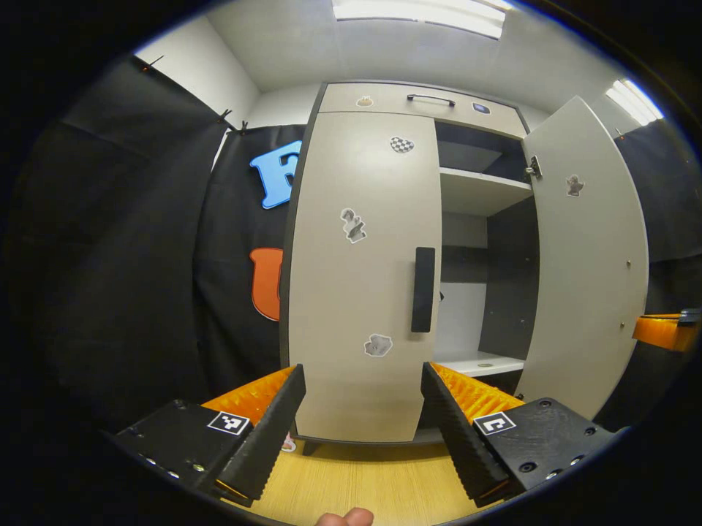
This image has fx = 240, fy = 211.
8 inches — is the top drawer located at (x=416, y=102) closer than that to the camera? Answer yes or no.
No.
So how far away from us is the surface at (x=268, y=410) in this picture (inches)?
That's 3.2 inches.
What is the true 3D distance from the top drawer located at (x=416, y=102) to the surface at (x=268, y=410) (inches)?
About 22.3 inches apart.
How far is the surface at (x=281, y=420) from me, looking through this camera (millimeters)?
87 millimeters or so.
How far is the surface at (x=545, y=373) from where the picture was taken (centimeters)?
It's roughly 26.4 centimeters from the lens.
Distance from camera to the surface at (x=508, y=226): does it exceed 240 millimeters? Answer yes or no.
Yes.
